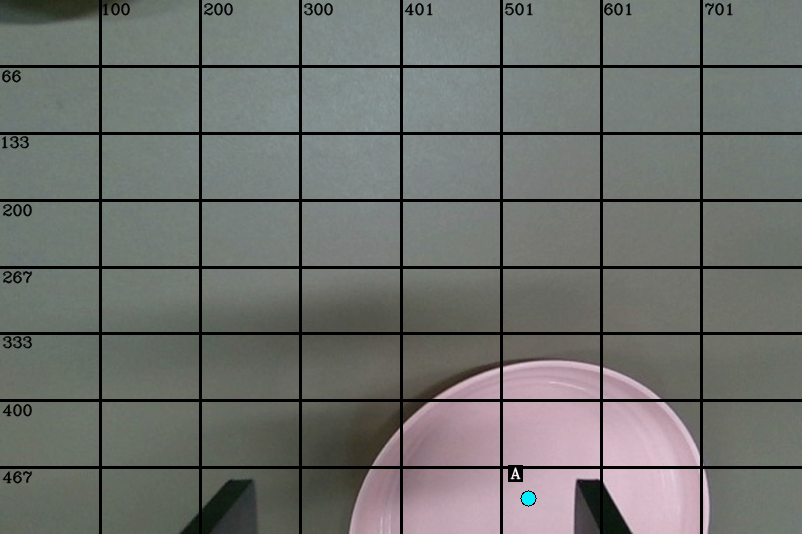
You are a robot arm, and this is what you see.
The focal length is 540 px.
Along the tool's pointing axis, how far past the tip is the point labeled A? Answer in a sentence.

It's 13.5cm.

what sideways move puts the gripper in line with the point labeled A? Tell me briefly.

Roughly 5.4cm right for the point labeled A.

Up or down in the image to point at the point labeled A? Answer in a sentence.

I'd say down.

